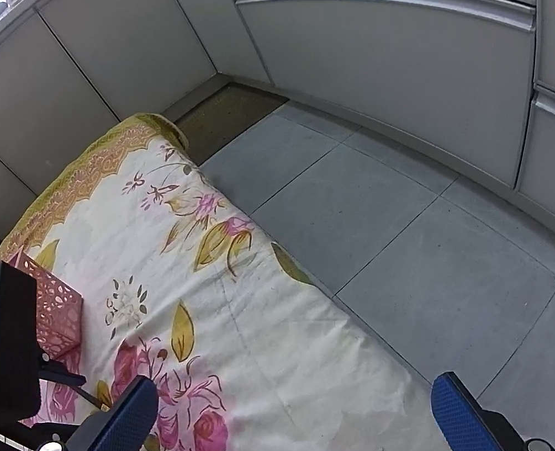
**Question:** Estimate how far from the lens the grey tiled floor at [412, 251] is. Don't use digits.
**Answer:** Fifty-eight centimetres.

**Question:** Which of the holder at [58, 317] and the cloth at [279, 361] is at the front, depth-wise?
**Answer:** The cloth.

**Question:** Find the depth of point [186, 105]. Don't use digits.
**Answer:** One hundred twenty-three centimetres.

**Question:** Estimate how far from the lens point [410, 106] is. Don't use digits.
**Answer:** Fifty-eight centimetres.

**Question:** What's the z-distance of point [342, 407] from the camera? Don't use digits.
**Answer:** Eighteen centimetres.

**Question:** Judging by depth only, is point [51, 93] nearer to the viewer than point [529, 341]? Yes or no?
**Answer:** No.

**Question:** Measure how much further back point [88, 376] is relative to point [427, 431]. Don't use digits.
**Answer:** Twelve centimetres.

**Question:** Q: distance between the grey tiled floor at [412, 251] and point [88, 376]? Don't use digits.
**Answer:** Fifty-three centimetres.

